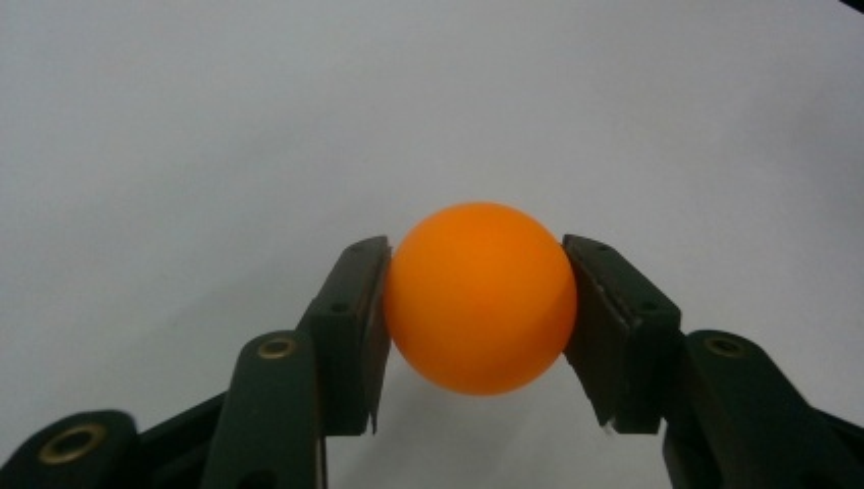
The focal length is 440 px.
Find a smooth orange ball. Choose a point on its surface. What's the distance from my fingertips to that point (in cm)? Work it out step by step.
Where the fingertips would meet: pixel (470, 274), depth ≈ 11.4 cm
Smooth orange ball: pixel (481, 282), depth ≈ 6.9 cm
Forward = object depth - fingertip depth = 6.9 - 11.4 = -4.5 cm
Right of the fingertips ≈ -0.2 cm
Down from the fingertips ≈ -0.2 cm
Total distance = √(forward² + right² + down²) = √((-4.5)² + (-0.2)² + (-0.2)²) = 4.5 cm
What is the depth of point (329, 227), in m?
0.17
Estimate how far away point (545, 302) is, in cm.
7.3
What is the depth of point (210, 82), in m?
0.19
